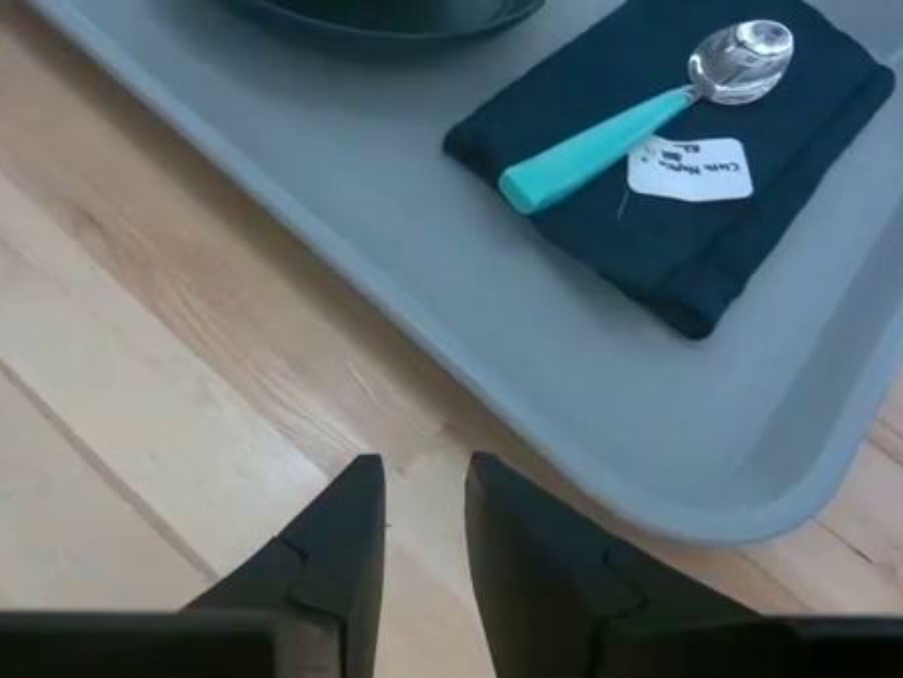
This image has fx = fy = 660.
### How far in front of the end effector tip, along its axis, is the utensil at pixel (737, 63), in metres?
About 0.237 m, forward only.

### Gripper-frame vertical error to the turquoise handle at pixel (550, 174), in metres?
The gripper should go 0.036 m up.

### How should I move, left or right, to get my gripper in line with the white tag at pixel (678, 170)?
Right, as far as I can tell.

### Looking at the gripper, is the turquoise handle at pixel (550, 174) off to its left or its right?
Looks like right.

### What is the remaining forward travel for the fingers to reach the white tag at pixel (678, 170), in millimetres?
The white tag at pixel (678, 170): 189 mm.

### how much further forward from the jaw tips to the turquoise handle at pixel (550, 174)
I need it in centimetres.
About 16.3 cm along the axis.

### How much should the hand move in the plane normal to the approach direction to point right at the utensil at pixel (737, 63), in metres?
Move the gripper 0.163 m right and 0.081 m up.

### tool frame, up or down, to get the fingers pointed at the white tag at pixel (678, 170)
The gripper should go up.

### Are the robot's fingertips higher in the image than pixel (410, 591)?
Yes.

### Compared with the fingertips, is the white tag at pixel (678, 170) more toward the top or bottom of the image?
The white tag at pixel (678, 170) is nearer the top of the image than the fingertips.

